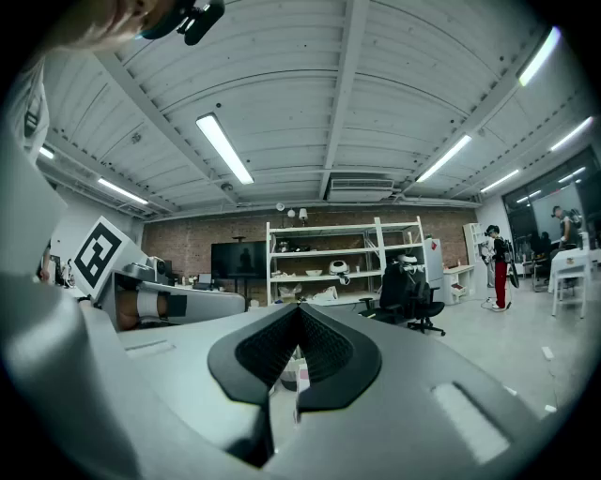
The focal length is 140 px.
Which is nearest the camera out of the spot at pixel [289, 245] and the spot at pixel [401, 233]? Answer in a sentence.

Of the two, the spot at pixel [289, 245] and the spot at pixel [401, 233], the one nearest the camera is the spot at pixel [289, 245].

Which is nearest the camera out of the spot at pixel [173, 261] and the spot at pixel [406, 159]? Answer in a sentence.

Of the two, the spot at pixel [173, 261] and the spot at pixel [406, 159], the one nearest the camera is the spot at pixel [406, 159].

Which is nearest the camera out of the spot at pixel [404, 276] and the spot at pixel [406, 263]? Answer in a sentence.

Of the two, the spot at pixel [404, 276] and the spot at pixel [406, 263], the one nearest the camera is the spot at pixel [404, 276].

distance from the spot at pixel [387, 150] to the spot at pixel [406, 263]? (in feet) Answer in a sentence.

The distance separating the spot at pixel [387, 150] and the spot at pixel [406, 263] is roughly 6.7 ft.

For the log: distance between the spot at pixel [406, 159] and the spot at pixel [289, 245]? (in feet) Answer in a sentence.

As the crow flies, the spot at pixel [406, 159] to the spot at pixel [289, 245] is 8.4 ft.

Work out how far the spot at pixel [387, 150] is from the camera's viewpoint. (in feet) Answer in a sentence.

The depth at the spot at pixel [387, 150] is 6.0 ft.

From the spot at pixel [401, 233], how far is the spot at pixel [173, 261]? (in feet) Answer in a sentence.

The spot at pixel [401, 233] and the spot at pixel [173, 261] sit about 18.6 ft from each other.

